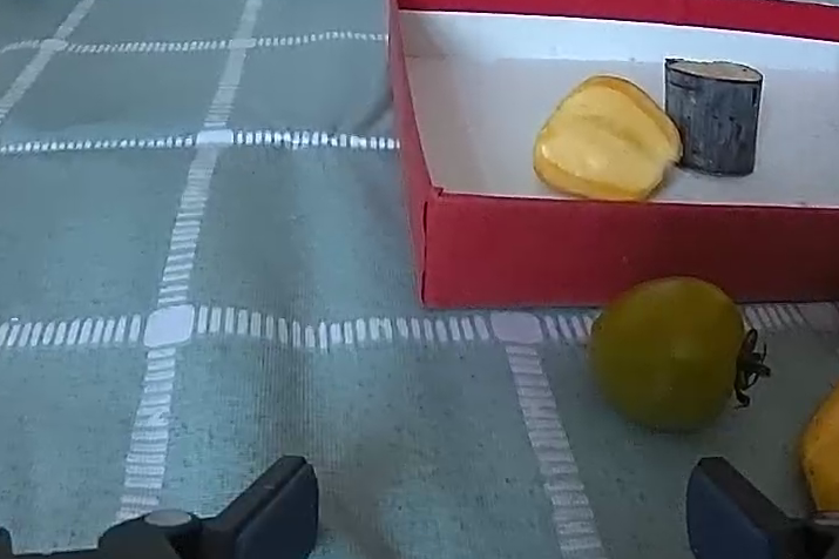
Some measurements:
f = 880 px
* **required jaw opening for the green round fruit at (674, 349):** 4 centimetres
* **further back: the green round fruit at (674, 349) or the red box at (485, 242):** the red box
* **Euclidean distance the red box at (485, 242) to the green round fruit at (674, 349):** 6 centimetres
